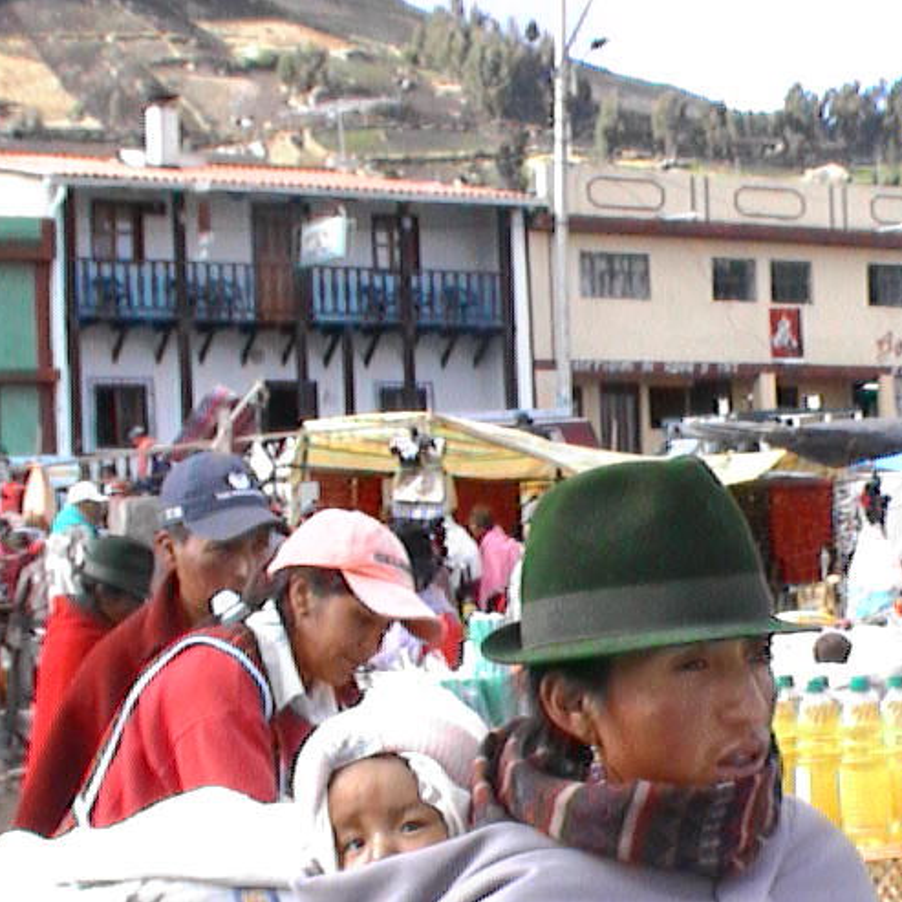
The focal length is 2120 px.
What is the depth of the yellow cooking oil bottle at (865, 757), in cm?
466.0
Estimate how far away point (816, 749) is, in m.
4.73
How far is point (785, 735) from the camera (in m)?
4.88
